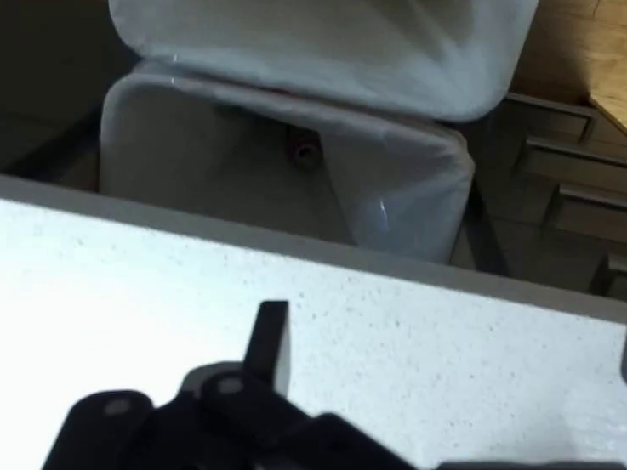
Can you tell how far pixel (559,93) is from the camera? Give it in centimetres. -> 129.0 cm.
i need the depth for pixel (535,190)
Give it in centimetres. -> 70.4 cm.
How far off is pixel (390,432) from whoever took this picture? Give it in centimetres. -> 50.3 cm.
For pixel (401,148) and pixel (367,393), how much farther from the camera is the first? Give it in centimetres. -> 13.3 cm.
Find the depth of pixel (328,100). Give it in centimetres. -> 61.1 cm.
